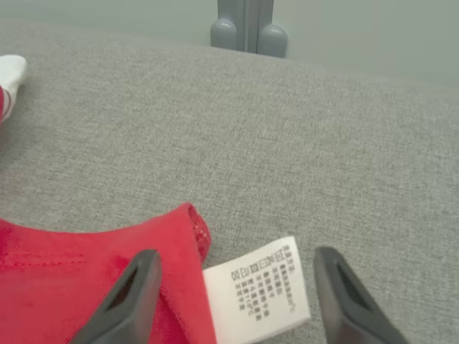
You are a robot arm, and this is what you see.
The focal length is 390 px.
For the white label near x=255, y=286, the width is 1.2 inches.
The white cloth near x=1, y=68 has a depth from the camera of 8.4 inches.
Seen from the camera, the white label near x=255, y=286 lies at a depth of 4.5 inches.
